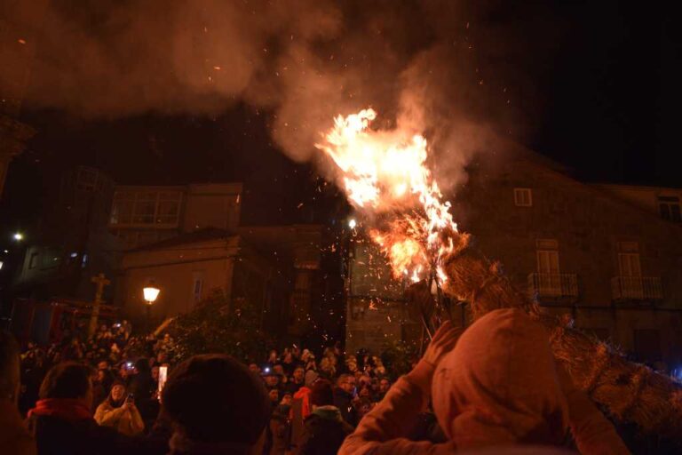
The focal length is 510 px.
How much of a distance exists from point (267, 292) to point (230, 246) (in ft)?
15.6

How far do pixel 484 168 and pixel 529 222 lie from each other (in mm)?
3071

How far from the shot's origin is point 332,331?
2916cm

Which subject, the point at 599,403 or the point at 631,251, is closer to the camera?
the point at 599,403

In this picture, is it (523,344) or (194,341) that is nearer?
(523,344)

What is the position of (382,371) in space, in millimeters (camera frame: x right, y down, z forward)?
(1219, 4233, 14945)

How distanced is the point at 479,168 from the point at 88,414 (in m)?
20.2

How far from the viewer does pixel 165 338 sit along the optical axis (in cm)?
1514

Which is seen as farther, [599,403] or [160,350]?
[160,350]

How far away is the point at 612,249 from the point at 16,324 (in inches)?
945

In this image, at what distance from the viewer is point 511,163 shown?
2222cm

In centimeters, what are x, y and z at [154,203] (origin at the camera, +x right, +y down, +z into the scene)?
(-1067, -135, 2905)

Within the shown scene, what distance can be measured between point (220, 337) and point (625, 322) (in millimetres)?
16468

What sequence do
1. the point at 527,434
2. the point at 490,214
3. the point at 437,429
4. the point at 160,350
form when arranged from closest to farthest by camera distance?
1. the point at 527,434
2. the point at 437,429
3. the point at 160,350
4. the point at 490,214

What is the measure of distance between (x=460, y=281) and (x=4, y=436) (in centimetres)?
445

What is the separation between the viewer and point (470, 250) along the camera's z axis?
620 cm

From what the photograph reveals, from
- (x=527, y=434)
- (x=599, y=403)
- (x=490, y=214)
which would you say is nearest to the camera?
(x=527, y=434)

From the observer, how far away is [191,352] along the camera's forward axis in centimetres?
1477

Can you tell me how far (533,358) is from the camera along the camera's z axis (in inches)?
63.6

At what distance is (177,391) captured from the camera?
1725mm

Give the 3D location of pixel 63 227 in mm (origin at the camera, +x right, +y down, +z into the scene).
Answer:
(-17743, 28, 32375)

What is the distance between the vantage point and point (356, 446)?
1817mm

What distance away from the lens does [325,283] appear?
95.9ft
